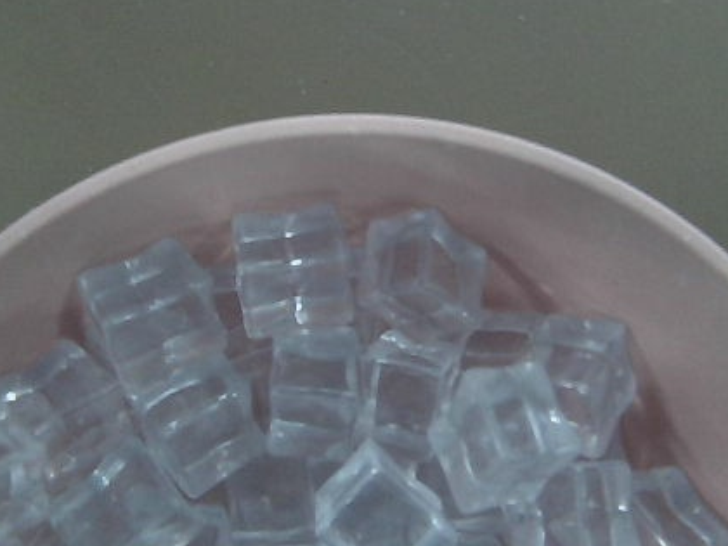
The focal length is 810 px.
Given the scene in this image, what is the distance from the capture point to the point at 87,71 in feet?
0.793

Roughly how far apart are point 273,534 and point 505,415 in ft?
0.196

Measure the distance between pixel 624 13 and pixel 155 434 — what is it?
0.600 ft

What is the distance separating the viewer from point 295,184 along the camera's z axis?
16.5 cm

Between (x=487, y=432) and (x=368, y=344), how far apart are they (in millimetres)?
34

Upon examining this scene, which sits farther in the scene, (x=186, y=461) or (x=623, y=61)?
(x=623, y=61)

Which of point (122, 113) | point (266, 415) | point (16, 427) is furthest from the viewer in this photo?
point (122, 113)

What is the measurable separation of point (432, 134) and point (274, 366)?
2.69 inches

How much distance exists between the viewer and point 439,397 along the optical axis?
0.590 ft

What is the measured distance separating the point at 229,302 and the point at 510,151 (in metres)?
0.073

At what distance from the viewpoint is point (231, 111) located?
0.242 metres

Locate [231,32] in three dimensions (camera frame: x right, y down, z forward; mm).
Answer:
(-40, -73, 243)

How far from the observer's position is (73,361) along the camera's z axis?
0.178 meters

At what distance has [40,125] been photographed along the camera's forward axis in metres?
0.241

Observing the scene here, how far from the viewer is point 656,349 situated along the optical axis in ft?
0.593

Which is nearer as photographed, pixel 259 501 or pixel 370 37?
pixel 259 501

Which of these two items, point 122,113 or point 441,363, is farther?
point 122,113

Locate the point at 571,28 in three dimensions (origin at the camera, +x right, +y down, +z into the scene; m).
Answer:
(0.063, -0.075, 0.244)

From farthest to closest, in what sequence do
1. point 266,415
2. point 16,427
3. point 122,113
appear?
point 122,113 > point 266,415 > point 16,427

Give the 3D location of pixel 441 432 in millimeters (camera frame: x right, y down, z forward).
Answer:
(17, 35, 176)

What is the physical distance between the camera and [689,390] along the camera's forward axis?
179 millimetres

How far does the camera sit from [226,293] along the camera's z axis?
0.584 ft

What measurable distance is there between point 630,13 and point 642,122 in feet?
0.112
